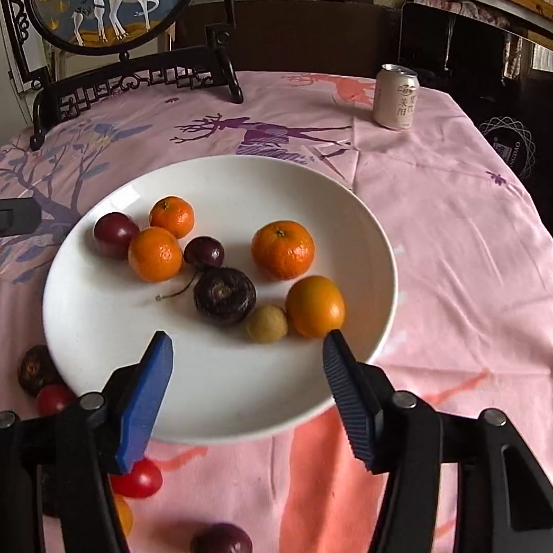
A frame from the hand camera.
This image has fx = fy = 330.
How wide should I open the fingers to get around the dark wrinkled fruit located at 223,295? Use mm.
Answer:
40 mm
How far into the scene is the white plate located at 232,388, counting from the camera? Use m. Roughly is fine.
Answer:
0.18 m
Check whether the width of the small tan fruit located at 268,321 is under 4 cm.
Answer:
yep
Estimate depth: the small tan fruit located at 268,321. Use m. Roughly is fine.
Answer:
0.19 m
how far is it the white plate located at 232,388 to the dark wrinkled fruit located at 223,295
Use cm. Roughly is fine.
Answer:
6 cm
